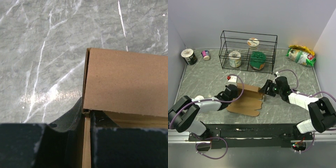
Need depth of the spot at pixel (x=44, y=34) from the camera. Use cm. Leave out the unit.

20.9

Checking: how far is the box seen at (x=140, y=80) from my camera right now? Use cm. Leave out the unit.

9.7

The spot at pixel (x=137, y=124) and the box seen at (x=140, y=80): distance? Use cm. Leave out the unit.

9.8

Looking from the camera, how much further away is the spot at pixel (x=137, y=124) than the spot at pixel (x=166, y=73)? Use cm. Leave out the unit.

7.5

Looking at this photo, what's the depth of the spot at pixel (x=31, y=107)? Use cm. Leave out the unit.

19.2

What depth does the camera see the spot at pixel (x=49, y=23) at? Use cm. Leave out the unit.

21.2

Is the camera more than 8.9 centimetres away from the spot at pixel (x=95, y=17)?

Yes

